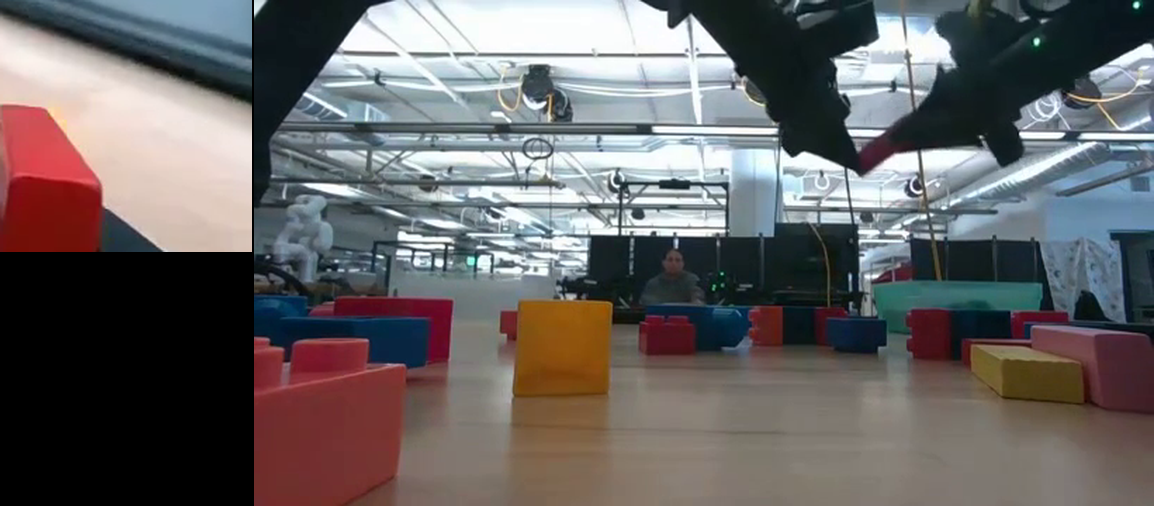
Comparing the surface at (136, 161) and the surface at (192, 23), the more distant object is the surface at (192, 23).
In this photo, of the surface at (7, 70) and the surface at (8, 149), the one closer to the camera is the surface at (8, 149).
The depth offset of the surface at (158, 5) relative to the surface at (134, 117) is 182.5 centimetres.
